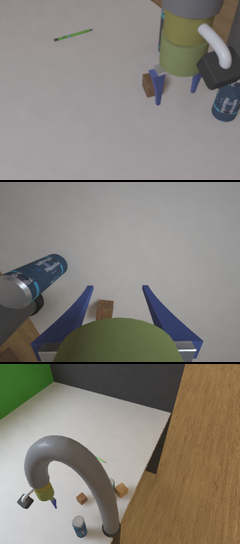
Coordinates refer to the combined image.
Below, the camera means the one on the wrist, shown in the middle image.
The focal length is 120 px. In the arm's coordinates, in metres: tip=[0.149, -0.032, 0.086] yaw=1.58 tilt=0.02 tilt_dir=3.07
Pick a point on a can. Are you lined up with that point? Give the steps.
Can: at (30, 280)
Where the gripper would land: (117, 257)
Gap right in the image ≈ -0.123 m
Gap up in the image ≈ -0.002 m
Image right, in the arm's axes = (cos(yaw), sin(yaw)) = (cos(1.58), sin(1.58)) = (-0.009, 1.000)
Image up, in the arm's axes = (-sin(yaw), cos(yaw)) = (-1.000, -0.009)
Move = gap right × image right + gap up × image up = -0.123 × (-0.009, 1.000) + (-0.002) × (-1.000, -0.009) = (0.003, -0.123) m
Goal = tip + move = (0.149, -0.032) + (0.003, -0.123) = (0.152, -0.155) m
Length of the move = √(0.003² + (-0.123)²) = 0.123 m
Lined up (within 0.02 m)? 0.123 ≥ 0.02, so no
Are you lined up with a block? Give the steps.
Block: at (104, 309)
Where the gripper would land: (117, 257)
Gap right in the image ≈ -0.032 m
Gap up in the image ≈ -0.120 m
Image right, in the arm's axes = (cos(yaw), sin(yaw)) = (cos(1.58), sin(1.58)) = (-0.009, 1.000)
Image up, in the arm's axes = (-sin(yaw), cos(yaw)) = (-1.000, -0.009)
Move = gap right × image right + gap up × image up = -0.032 × (-0.009, 1.000) + (-0.120) × (-1.000, -0.009) = (0.120, -0.031) m
Goal = tip + move = (0.149, -0.032) + (0.120, -0.031) = (0.269, -0.063) m
Length of the move = √(0.120² + (-0.031)²) = 0.124 m
Lined up (within 0.02 m)? 0.124 ≥ 0.02, so no
